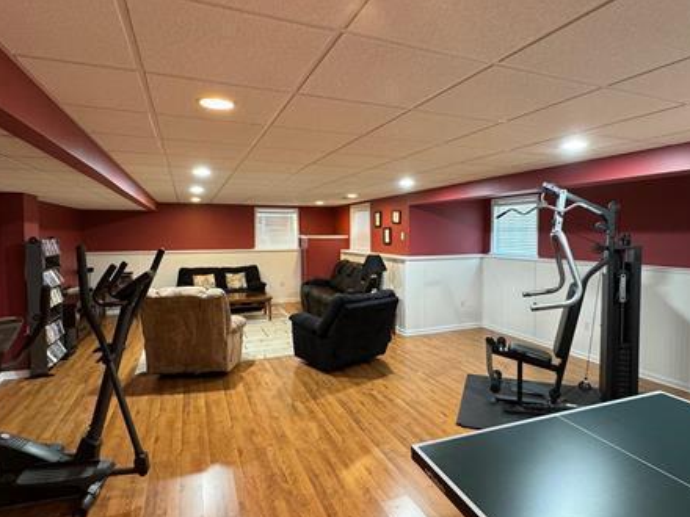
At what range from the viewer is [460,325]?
6328mm

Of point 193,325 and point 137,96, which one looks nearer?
point 137,96

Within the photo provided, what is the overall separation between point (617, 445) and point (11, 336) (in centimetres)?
212

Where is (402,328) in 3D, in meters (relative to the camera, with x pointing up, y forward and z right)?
(-1.04, 6.11, 0.88)

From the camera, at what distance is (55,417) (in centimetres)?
346

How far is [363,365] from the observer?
15.5ft

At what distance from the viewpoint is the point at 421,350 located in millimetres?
5275

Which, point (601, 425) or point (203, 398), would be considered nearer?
point (601, 425)

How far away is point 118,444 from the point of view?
302cm

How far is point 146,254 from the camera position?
799cm

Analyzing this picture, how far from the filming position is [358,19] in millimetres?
1188

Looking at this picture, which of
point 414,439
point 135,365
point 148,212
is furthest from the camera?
point 148,212

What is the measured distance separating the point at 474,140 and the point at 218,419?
2.94m

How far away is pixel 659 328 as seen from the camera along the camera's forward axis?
398 cm

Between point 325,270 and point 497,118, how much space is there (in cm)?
719

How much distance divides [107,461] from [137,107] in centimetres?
208

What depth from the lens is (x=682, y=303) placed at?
3.76m

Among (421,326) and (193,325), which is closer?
(193,325)

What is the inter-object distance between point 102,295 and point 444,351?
3.87 m

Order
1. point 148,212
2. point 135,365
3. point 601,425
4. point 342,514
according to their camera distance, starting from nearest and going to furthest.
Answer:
point 601,425 → point 342,514 → point 135,365 → point 148,212

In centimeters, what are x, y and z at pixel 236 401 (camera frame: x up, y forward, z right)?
(-129, 375, -97)

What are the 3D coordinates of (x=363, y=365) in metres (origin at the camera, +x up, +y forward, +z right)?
(-1.23, 4.72, 0.22)

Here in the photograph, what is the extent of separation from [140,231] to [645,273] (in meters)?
8.09
